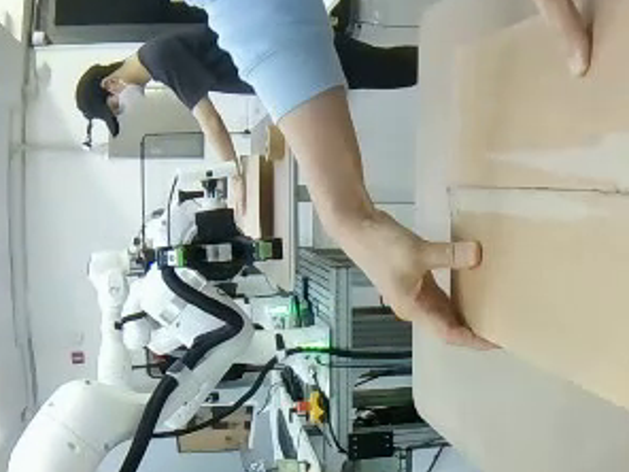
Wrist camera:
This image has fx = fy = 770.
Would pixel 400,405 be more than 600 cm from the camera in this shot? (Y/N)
N

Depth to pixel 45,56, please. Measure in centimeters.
roughly 554.1 cm

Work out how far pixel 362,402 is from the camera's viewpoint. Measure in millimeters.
roughly 2655 mm

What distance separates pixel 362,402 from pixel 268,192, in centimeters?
roughly 81.7 cm

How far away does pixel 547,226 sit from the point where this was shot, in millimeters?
roughly 509 mm

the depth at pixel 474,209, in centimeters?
roughly 64.0 cm

